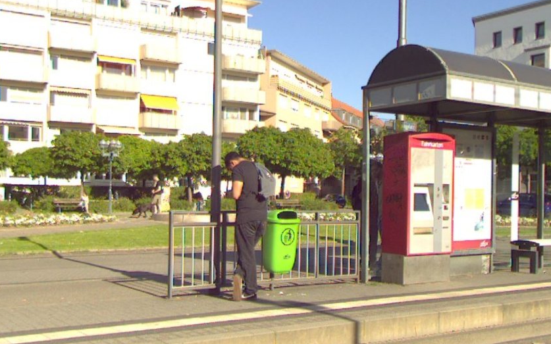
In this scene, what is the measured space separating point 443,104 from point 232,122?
48.4m

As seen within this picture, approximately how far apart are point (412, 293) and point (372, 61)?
118 inches

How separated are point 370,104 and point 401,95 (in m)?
0.53

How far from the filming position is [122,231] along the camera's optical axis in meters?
17.8

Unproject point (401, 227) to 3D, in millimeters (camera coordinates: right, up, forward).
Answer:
(1620, -701, 8605)

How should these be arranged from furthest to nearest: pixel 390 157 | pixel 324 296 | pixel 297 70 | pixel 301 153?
pixel 297 70 → pixel 301 153 → pixel 390 157 → pixel 324 296

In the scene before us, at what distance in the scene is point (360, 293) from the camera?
728cm

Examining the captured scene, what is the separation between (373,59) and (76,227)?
12659 mm

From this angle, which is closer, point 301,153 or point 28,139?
point 301,153

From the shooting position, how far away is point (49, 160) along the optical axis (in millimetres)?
36828

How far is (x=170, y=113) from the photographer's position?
54.6 meters

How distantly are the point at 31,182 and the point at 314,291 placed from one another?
4199cm

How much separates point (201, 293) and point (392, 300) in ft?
6.97

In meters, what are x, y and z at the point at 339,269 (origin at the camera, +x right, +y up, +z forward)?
(0.93, -1.41, 9.86)

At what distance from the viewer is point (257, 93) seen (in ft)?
196

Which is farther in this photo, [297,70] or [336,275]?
[297,70]

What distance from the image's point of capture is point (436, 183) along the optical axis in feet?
29.7

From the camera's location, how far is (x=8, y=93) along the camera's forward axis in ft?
157

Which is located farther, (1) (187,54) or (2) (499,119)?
(1) (187,54)

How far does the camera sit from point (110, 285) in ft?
26.1

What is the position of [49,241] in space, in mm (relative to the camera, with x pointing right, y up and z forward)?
(-5316, -1560, 14708)

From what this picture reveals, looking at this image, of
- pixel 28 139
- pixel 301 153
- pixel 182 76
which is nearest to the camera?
pixel 301 153

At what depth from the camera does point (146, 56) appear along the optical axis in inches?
2153
